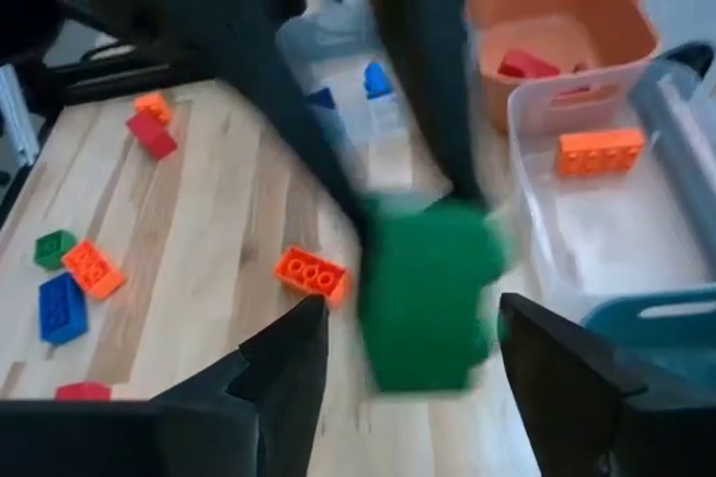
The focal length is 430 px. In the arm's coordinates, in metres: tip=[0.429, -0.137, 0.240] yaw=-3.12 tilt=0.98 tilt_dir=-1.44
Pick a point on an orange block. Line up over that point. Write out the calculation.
Orange block: pixel (96, 276)
Where the gripper would land: (409, 313)
Gap right in the image ≈ -0.322 m
Gap up in the image ≈ 0.168 m
Image right, in the arm's axes = (cos(yaw), sin(yaw)) = (cos(-3.12), sin(-3.12)) = (-1.000, -0.022)
Image up, in the arm's axes = (-sin(yaw), cos(yaw)) = (0.022, -1.000)
Move = gap right × image right + gap up × image up = -0.322 × (-1.000, -0.022) + 0.168 × (0.022, -1.000) = (0.326, -0.161) m
Target = tip + move = (0.429, -0.137) + (0.326, -0.161) = (0.755, -0.298) m
Length of the move = √(0.326² + (-0.161)²) = 0.364 m
Lined up before the move (within 0.02 m)? 0.364 ≥ 0.02, so no
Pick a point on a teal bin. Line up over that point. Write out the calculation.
Teal bin: pixel (710, 333)
Where the gripper would land: (409, 313)
Gap right in the image ≈ 0.187 m
Gap up in the image ≈ 0.066 m (measured in the arm's xy plane; from this camera angle, the point appears below the landing spot)
Image right, in the arm's axes = (cos(yaw), sin(yaw)) = (cos(-3.12), sin(-3.12)) = (-1.000, -0.022)
Image up, in the arm's axes = (-sin(yaw), cos(yaw)) = (0.022, -1.000)
Move = gap right × image right + gap up × image up = 0.187 × (-1.000, -0.022) + 0.066 × (0.022, -1.000) = (-0.186, -0.070) m
Target = tip + move = (0.429, -0.137) + (-0.186, -0.070) = (0.243, -0.207) m
Length of the move = √((-0.186)² + (-0.070)²) = 0.199 m
Lined up before the move (within 0.02 m)? 0.199 ≥ 0.02, so no
